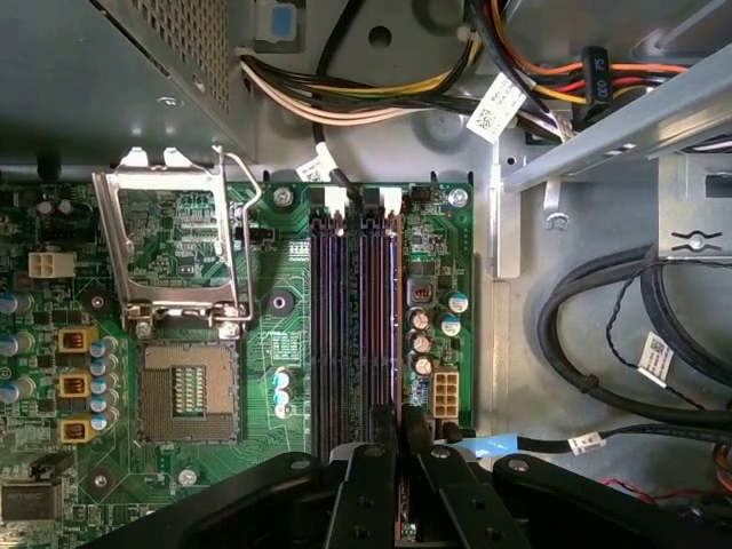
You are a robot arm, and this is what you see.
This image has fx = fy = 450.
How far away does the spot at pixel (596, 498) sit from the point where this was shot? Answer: 9.2 centimeters
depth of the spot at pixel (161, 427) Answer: 18.6 centimeters
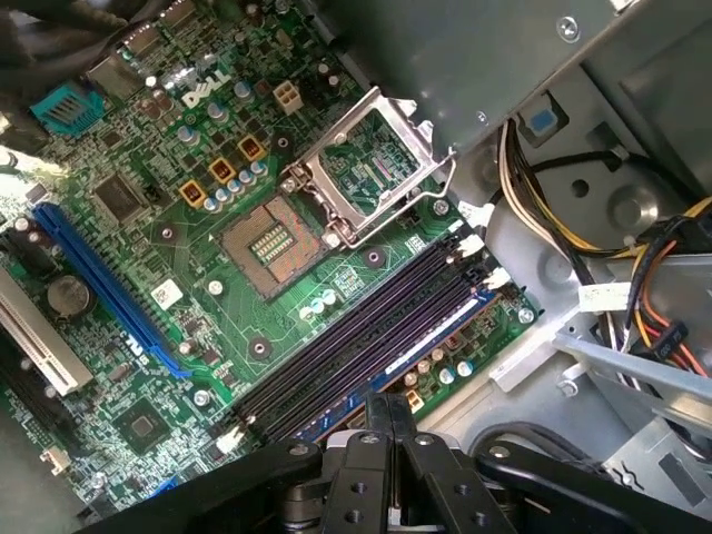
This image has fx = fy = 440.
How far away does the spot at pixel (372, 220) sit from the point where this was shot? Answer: 21.1 centimeters
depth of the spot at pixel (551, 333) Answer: 23.9 centimeters
